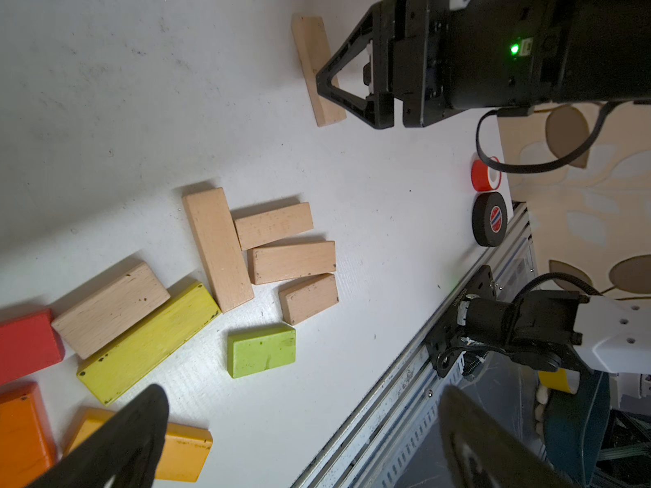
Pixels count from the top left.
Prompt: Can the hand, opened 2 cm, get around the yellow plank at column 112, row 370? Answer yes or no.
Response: No.

